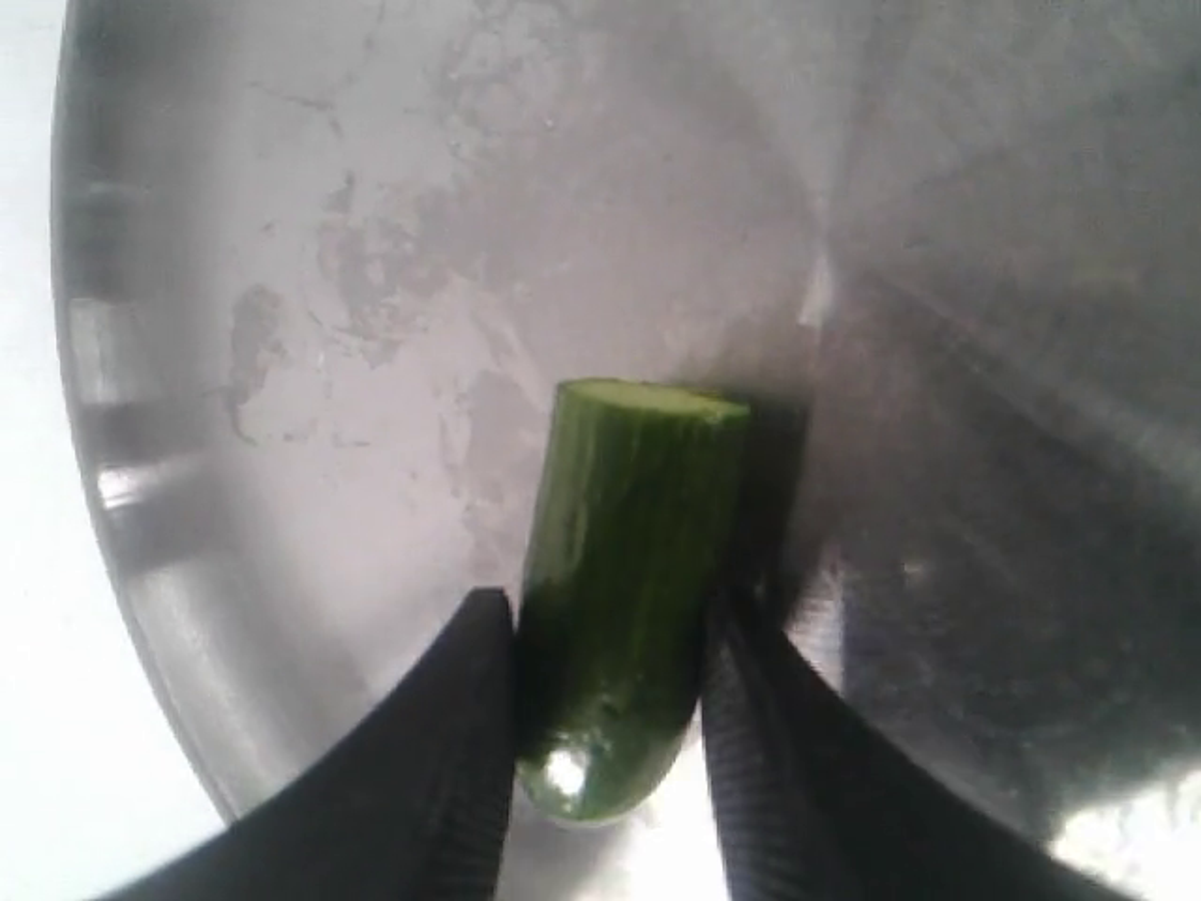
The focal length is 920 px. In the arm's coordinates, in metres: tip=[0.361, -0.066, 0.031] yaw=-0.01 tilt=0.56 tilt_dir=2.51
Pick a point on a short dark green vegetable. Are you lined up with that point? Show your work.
Short dark green vegetable: at (629, 592)
Where the gripper would land: (610, 654)
Gap right in the picture ≈ 0.008 m
Gap up in the picture ≈ 0.011 m
Picture right, in the arm's axes = (cos(yaw), sin(yaw)) = (cos(-0.01), sin(-0.01)) = (1.000, -0.010)
Picture up, in the arm's axes = (-sin(yaw), cos(yaw)) = (0.010, 1.000)
Move = gap right × picture right + gap up × picture up = 0.008 × (1.000, -0.010) + 0.011 × (0.010, 1.000) = (0.008, 0.011) m
Target = tip + move = (0.361, -0.066) + (0.008, 0.011) = (0.369, -0.055) m
Length of the move = √(0.008² + 0.011²) = 0.014 m
Lined up (within 0.02 m)? 0.014 < 0.02, so yes
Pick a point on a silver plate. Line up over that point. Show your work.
Silver plate: at (340, 282)
Where the gripper would land: (610, 654)
Gap right in the picture ≈ -0.056 m
Gap up in the picture ≈ 0.050 m
Picture right, in the arm's axes = (cos(yaw), sin(yaw)) = (cos(-0.01), sin(-0.01)) = (1.000, -0.010)
Picture up, in the arm's axes = (-sin(yaw), cos(yaw)) = (0.010, 1.000)
Move = gap right × picture right + gap up × picture up = -0.056 × (1.000, -0.010) + 0.050 × (0.010, 1.000) = (-0.056, 0.051) m
Target = tip + move = (0.361, -0.066) + (-0.056, 0.051) = (0.305, -0.015) m
Length of the move = √((-0.056)² + 0.051²) = 0.076 m
Lined up to begin with (within 0.02 m)? 0.076 ≥ 0.02, so no
